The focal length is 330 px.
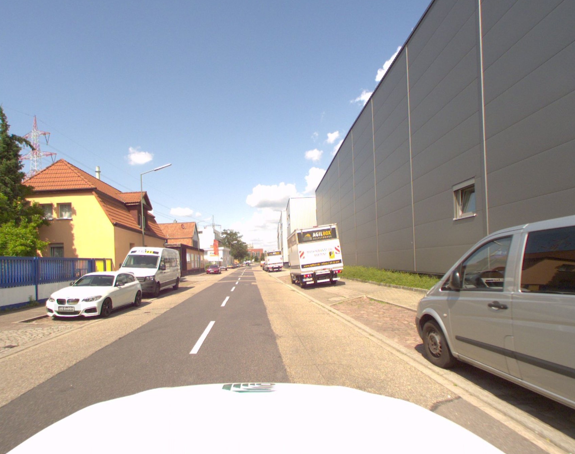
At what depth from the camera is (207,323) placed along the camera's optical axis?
785cm

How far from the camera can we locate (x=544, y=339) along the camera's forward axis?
3033mm

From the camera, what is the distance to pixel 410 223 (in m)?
16.1

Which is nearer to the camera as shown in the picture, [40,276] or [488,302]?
[488,302]

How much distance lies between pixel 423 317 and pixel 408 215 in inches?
460

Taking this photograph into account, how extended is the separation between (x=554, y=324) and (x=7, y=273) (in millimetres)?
14091

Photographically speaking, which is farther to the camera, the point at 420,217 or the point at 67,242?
the point at 67,242

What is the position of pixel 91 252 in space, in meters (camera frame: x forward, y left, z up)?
(18.11, 11.82, -1.47)

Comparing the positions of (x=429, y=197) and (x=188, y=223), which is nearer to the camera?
(x=429, y=197)

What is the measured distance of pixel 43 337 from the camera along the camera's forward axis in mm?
6576

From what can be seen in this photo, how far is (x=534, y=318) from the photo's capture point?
3174 millimetres

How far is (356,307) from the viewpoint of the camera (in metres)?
10.6

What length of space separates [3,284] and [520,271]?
1368 centimetres

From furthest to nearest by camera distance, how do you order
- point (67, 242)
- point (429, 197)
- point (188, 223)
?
point (188, 223) > point (67, 242) > point (429, 197)

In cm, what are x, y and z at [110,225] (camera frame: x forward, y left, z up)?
(1899, 1100, 9)

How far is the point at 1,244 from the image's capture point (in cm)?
1338

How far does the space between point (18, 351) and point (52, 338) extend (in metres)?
1.11

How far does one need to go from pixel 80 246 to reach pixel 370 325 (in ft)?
60.0

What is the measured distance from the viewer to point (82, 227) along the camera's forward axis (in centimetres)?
1822

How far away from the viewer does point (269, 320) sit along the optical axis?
8.37 m

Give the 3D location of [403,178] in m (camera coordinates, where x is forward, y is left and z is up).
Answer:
(16.77, -5.37, 2.20)

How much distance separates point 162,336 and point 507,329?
577cm

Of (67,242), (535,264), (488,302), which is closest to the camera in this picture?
(535,264)
